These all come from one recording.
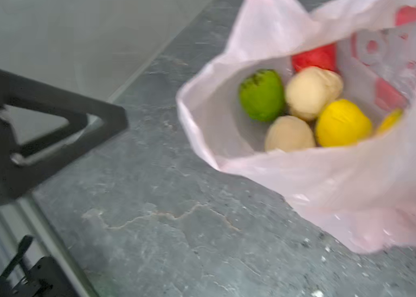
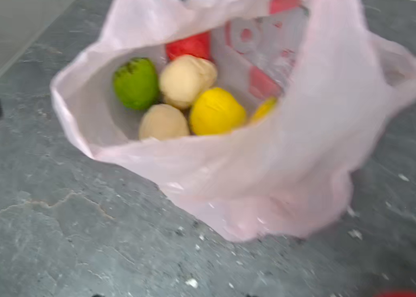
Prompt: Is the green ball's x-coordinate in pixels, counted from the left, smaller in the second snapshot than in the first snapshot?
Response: yes

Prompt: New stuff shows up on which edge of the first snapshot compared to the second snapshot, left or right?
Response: left

